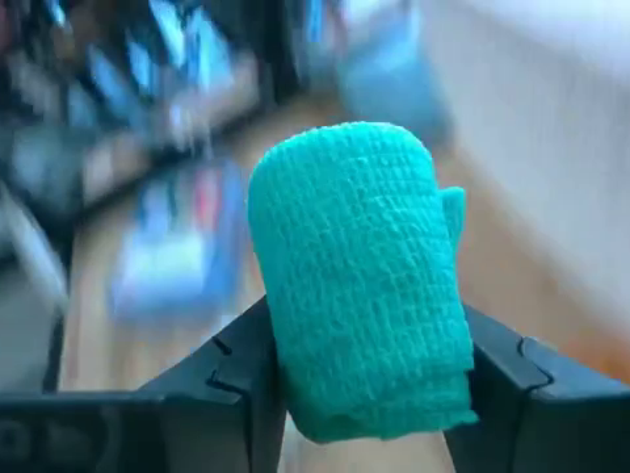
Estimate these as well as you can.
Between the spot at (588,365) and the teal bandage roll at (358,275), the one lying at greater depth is the spot at (588,365).
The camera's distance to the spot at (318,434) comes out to 2.8 in.
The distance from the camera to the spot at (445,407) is 2.7 in.
